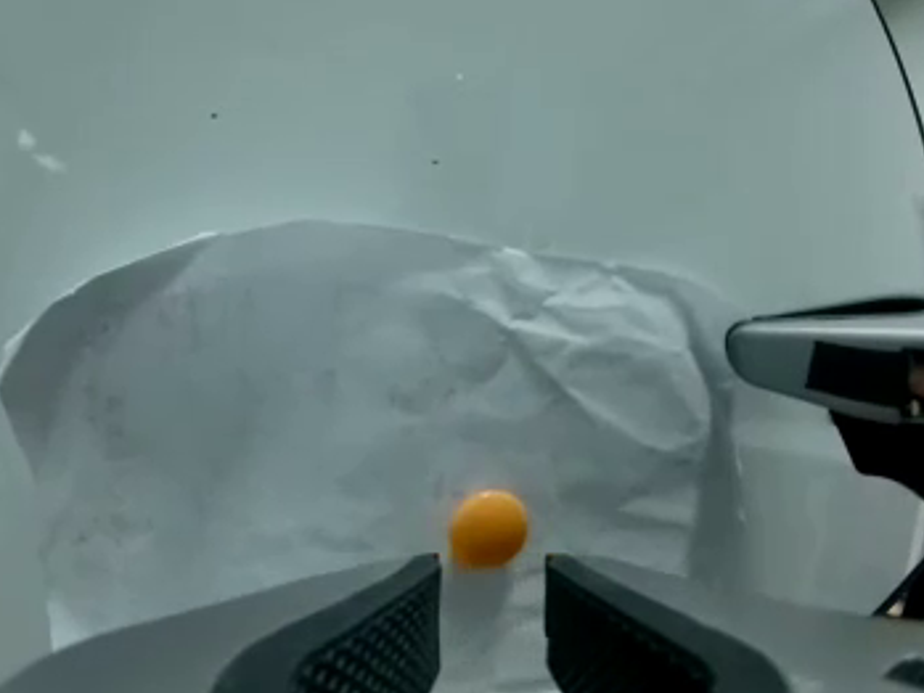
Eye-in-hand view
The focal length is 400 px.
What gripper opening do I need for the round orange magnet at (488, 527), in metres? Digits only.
0.029
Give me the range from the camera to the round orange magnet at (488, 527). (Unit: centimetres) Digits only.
13.7
